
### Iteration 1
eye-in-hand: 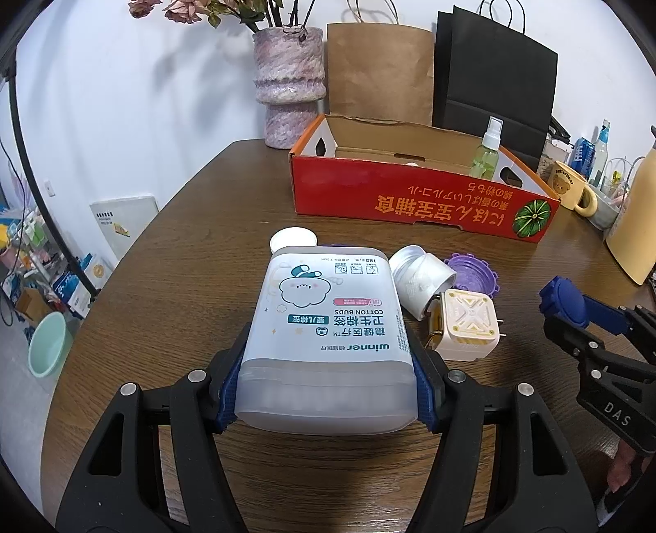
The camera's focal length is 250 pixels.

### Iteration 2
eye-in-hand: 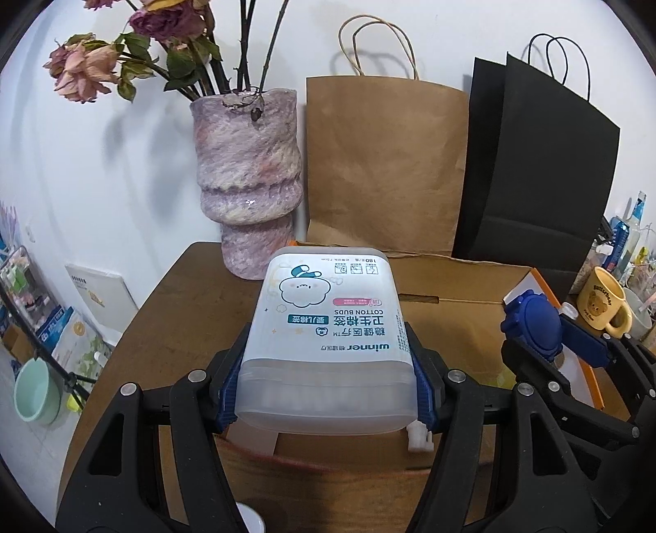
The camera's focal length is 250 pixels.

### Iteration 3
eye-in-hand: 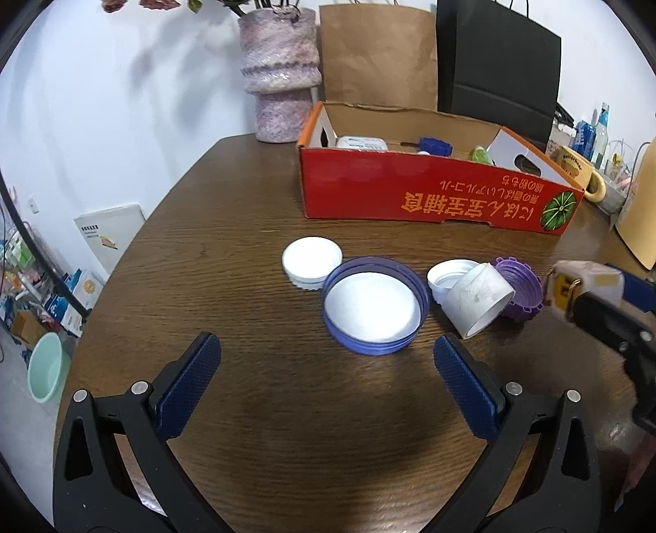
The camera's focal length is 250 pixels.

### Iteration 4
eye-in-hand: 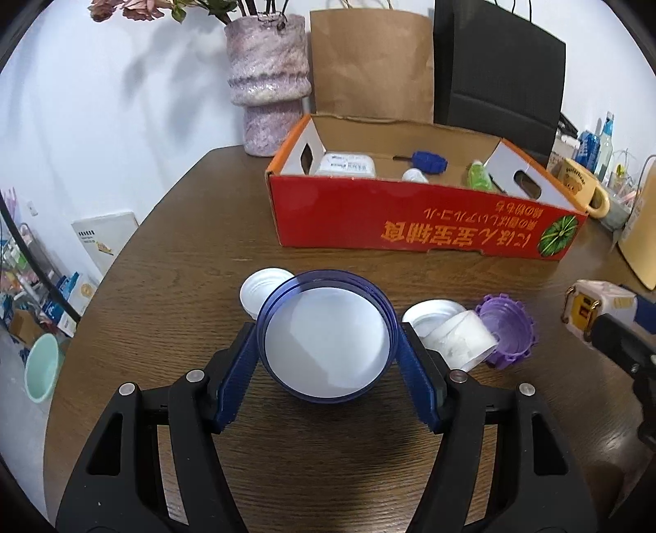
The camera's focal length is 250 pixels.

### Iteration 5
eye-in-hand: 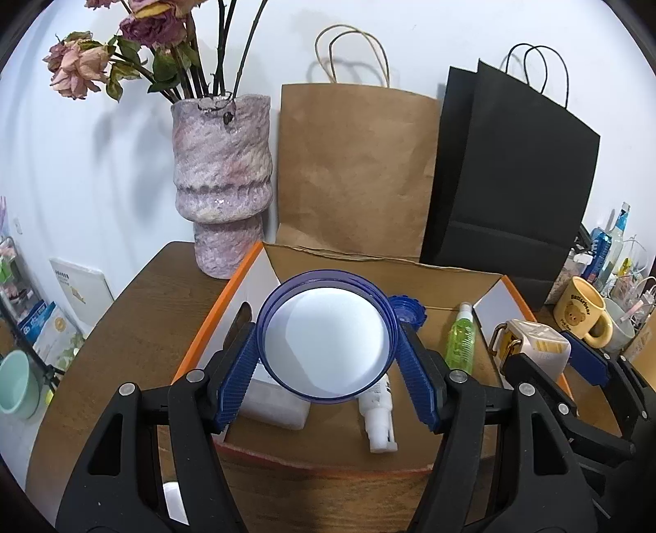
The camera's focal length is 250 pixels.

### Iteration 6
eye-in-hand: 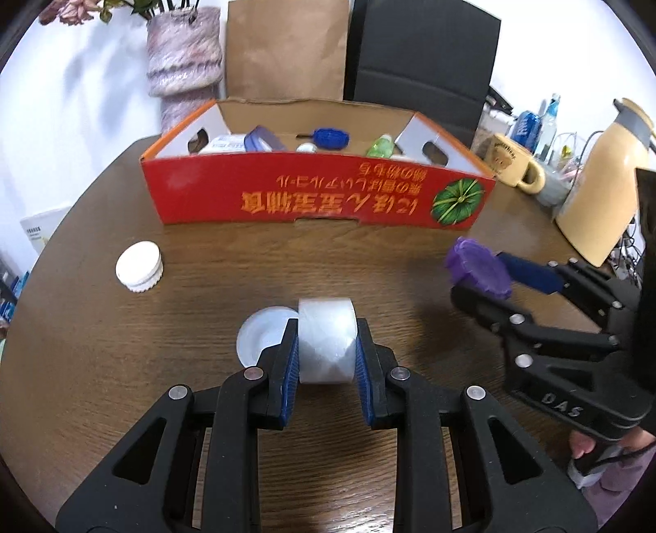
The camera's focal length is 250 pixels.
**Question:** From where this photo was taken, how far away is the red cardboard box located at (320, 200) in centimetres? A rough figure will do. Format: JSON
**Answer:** {"value_cm": 20}

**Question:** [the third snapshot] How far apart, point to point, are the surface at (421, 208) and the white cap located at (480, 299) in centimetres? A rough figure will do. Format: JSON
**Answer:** {"value_cm": 12}

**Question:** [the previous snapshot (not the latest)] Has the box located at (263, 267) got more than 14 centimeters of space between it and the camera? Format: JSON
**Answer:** {"value": true}

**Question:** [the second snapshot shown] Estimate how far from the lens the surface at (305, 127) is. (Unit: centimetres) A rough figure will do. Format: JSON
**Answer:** {"value_cm": 30}

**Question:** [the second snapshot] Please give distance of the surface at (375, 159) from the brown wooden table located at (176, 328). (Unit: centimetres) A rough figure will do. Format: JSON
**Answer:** {"value_cm": 31}

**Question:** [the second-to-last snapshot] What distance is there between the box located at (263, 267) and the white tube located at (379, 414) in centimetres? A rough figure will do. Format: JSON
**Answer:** {"value_cm": 20}

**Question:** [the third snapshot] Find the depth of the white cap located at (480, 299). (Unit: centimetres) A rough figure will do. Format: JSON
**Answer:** {"value_cm": 12}

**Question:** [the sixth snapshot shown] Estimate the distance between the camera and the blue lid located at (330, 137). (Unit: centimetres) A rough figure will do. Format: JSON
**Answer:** {"value_cm": 33}

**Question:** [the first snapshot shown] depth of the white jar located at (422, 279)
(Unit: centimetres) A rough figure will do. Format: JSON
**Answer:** {"value_cm": 15}

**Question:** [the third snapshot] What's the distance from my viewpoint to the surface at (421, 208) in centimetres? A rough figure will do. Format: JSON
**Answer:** {"value_cm": 21}

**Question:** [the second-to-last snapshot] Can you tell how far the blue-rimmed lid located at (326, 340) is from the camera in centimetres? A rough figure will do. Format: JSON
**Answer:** {"value_cm": 12}

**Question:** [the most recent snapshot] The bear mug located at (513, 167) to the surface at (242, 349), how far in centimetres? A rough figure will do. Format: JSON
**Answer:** {"value_cm": 51}

